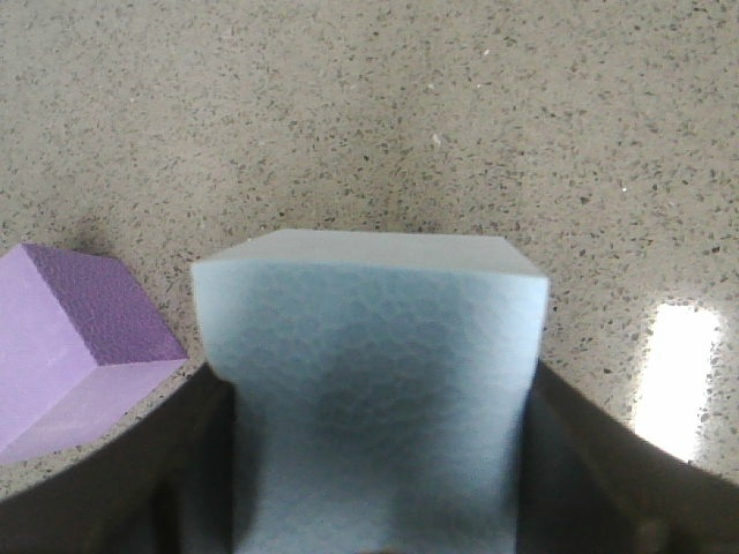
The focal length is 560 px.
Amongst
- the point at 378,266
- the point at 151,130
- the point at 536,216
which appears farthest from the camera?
the point at 151,130

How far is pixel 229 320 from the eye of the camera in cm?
9.5

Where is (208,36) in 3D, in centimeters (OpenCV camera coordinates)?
(-8.0, -10.6, 28.0)

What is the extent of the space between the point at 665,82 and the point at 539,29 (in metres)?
0.06

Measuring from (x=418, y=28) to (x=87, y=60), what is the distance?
0.17 m

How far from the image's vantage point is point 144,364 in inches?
8.88

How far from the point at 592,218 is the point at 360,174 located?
0.10m

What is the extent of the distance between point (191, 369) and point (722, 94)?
0.25m

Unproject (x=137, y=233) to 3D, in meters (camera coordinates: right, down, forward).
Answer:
(-0.111, -0.008, 0.272)

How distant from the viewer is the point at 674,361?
0.701 ft

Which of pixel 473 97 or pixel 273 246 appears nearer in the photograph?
pixel 273 246

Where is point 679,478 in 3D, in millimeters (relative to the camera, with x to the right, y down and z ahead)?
(39, 29, 72)

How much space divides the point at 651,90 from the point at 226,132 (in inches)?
7.33

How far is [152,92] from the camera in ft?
0.93

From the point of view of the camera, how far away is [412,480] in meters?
0.10

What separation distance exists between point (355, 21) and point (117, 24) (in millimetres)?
127

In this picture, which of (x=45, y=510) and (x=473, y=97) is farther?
(x=473, y=97)

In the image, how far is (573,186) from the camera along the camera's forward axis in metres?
0.23

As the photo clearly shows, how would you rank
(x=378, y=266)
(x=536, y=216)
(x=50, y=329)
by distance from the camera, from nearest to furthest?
(x=378, y=266) < (x=50, y=329) < (x=536, y=216)

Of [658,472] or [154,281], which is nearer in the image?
[658,472]

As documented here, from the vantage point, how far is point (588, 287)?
8.82 inches

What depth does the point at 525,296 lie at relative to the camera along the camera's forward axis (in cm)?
9.0

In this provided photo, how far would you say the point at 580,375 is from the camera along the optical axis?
0.721ft
